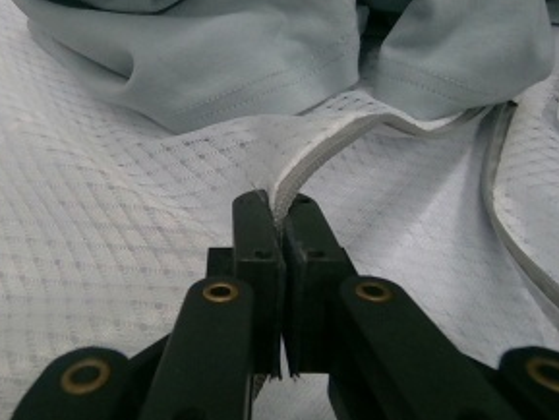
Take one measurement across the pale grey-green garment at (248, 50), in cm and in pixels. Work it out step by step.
Physical span ≈ 13.9 cm
Edge pixels: (49, 50), (358, 50)
Apparent span = 358 - 49 = 309 px
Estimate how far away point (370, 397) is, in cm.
6.2
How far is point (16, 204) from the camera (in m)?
0.16
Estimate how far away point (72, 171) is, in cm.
16.7
